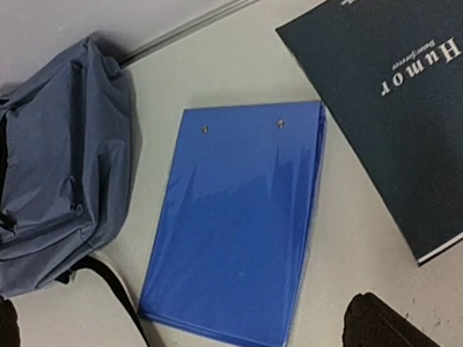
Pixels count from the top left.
<question>Knock the blue notebook into the dark book: which way does the dark book go on camera, left or right?</question>
<answer>Right</answer>
<question>Sliding a ruler held flat across the picture from its bottom edge upward, which of the blue notebook or the dark book does the ruler reach first?</question>
<answer>The blue notebook</answer>
<question>Sweeping a sheet leftward across the whole view, which ends up covered last: the blue notebook or the dark book?</question>
<answer>The blue notebook</answer>
